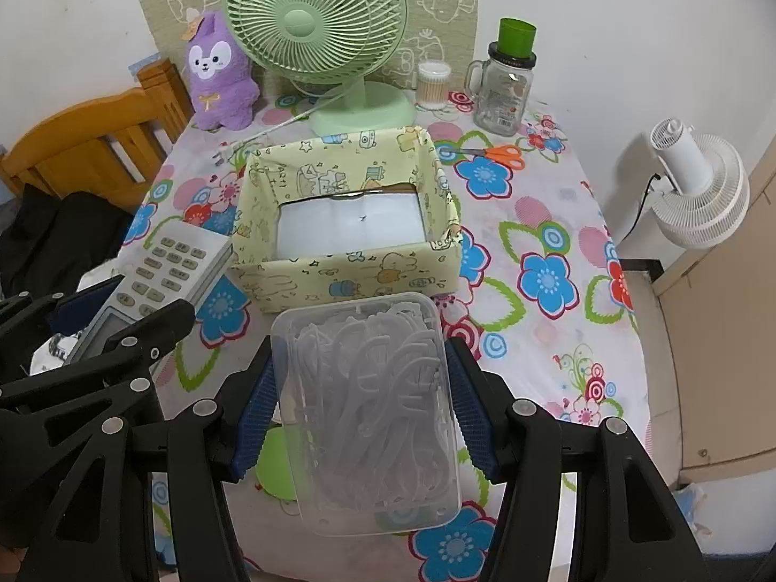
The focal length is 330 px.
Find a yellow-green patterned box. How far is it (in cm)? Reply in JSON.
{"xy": [371, 160], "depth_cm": 35.7}
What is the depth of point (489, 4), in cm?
39.5
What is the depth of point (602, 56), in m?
0.421
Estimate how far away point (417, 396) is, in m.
0.107
